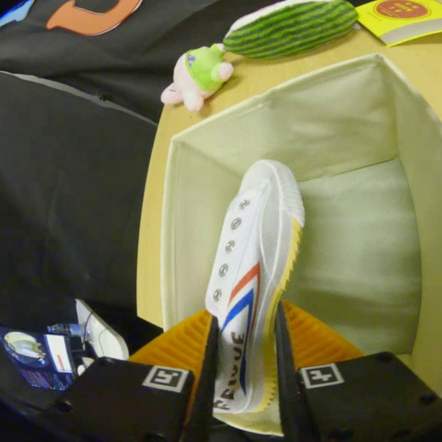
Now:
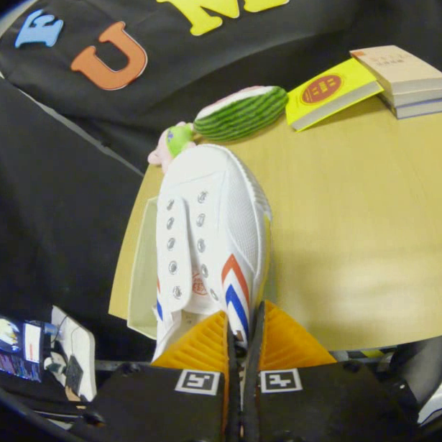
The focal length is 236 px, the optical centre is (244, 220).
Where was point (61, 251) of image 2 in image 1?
[70, 235]
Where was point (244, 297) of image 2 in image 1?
moved
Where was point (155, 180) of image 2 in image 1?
[176, 122]
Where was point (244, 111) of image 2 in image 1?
[309, 16]
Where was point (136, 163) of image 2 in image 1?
[146, 112]
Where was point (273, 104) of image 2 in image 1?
[346, 13]
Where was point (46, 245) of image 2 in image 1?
[51, 232]
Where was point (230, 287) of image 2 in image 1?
moved
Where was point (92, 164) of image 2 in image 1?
[90, 123]
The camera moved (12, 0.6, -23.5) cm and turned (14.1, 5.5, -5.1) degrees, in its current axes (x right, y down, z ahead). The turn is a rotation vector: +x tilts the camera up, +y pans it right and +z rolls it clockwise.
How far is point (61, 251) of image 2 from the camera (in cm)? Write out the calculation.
Same point in image 1: (70, 235)
Lens distortion: too large to triangulate
Estimated depth ≈ 89.1 cm
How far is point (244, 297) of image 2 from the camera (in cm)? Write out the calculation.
Same point in image 1: it moved, so can't triangulate
Estimated depth ≈ 12.1 cm
